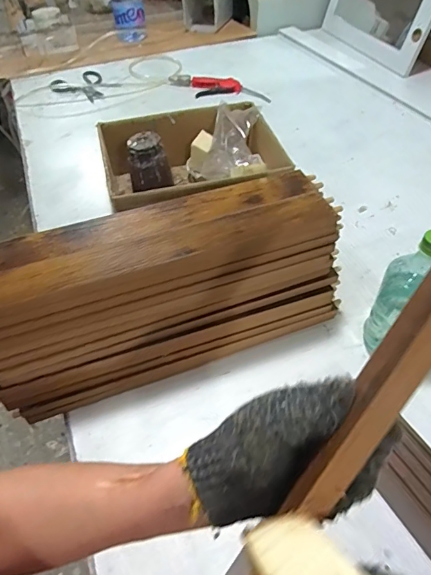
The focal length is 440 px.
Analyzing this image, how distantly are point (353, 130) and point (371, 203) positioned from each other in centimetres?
31.1

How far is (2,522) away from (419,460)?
1.344 feet

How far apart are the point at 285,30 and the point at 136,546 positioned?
5.246ft

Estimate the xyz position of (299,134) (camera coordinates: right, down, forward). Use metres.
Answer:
(0.204, -0.373, 1.064)

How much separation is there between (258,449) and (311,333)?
0.406 m

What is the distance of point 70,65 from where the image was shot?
1366 millimetres

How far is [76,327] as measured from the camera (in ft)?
1.689

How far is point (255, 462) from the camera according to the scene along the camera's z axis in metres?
0.275

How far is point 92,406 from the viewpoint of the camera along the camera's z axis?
0.591 metres

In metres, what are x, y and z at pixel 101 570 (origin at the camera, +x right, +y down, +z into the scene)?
(-0.121, 0.302, 0.468)

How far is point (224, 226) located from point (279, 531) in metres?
0.360

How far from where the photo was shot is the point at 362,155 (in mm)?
1004

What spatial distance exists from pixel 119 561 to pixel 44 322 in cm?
27.3

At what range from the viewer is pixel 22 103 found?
46.71 inches

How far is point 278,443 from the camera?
272 mm

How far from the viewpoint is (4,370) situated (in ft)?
1.685

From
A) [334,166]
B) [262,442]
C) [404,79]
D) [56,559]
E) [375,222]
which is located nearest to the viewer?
[262,442]

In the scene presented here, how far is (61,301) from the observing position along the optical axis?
0.484 metres

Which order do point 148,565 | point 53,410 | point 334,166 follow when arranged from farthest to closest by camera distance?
1. point 334,166
2. point 53,410
3. point 148,565

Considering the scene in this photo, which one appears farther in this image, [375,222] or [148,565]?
[375,222]

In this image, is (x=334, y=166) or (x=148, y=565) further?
(x=334, y=166)

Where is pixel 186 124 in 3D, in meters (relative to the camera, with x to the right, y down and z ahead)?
(-0.059, -0.334, 0.898)
